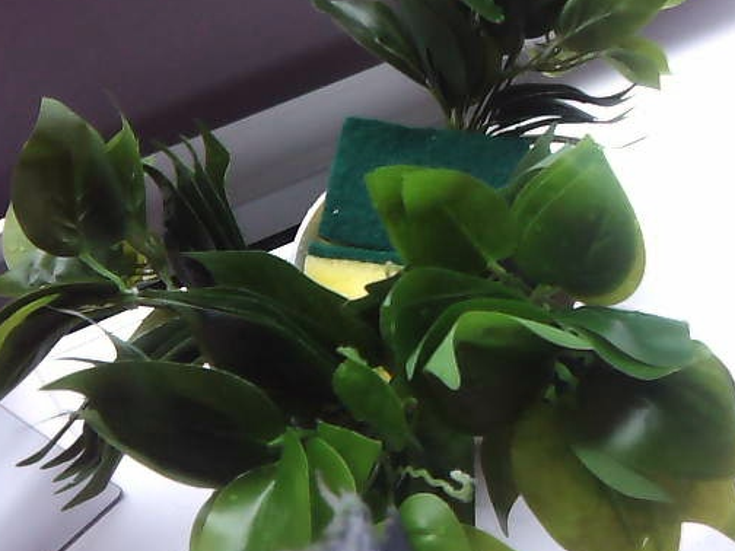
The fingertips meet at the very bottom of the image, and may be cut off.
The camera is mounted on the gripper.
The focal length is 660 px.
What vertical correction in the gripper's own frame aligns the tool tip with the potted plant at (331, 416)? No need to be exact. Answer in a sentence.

It's 62 mm down.

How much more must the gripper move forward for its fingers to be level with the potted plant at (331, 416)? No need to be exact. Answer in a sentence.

The potted plant at (331, 416) is 96 mm ahead.

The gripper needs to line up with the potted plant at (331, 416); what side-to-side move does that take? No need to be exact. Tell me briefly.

25 mm left, more or less.

